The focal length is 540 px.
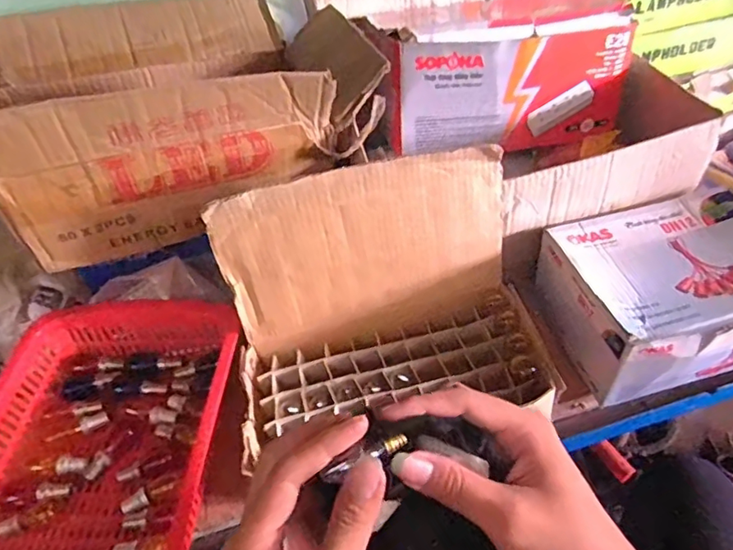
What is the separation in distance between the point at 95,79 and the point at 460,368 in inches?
16.92

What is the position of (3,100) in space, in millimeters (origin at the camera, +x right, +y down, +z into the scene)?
(-318, -154, 502)

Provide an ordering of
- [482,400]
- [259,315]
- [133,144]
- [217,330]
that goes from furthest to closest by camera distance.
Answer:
[217,330], [259,315], [133,144], [482,400]

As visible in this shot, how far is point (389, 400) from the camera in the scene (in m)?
0.47

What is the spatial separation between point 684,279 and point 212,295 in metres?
0.44

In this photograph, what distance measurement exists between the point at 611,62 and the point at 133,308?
1.813 feet

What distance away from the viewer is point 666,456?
911mm

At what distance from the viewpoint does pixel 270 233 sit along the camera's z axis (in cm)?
44.8

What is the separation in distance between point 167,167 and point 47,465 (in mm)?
279

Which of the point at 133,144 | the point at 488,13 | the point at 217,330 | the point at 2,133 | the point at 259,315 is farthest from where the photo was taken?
the point at 488,13

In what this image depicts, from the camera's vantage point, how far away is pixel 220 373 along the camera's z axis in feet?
1.59

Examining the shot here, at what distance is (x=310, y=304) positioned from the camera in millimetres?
498

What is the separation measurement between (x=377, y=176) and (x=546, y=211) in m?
0.18

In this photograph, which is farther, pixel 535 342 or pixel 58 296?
pixel 58 296

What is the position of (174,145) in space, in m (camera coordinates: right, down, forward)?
(-0.159, -0.107, 0.462)

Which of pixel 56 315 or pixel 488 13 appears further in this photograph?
pixel 488 13

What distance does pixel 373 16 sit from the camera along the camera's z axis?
631mm

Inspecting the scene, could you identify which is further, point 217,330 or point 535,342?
point 217,330

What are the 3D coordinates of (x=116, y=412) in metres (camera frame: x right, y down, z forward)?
(-0.232, 0.128, 0.522)

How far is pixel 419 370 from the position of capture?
0.49 meters

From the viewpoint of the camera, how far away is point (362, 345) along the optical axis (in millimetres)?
532

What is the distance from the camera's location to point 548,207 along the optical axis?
1.647 ft

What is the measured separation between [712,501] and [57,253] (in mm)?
1044
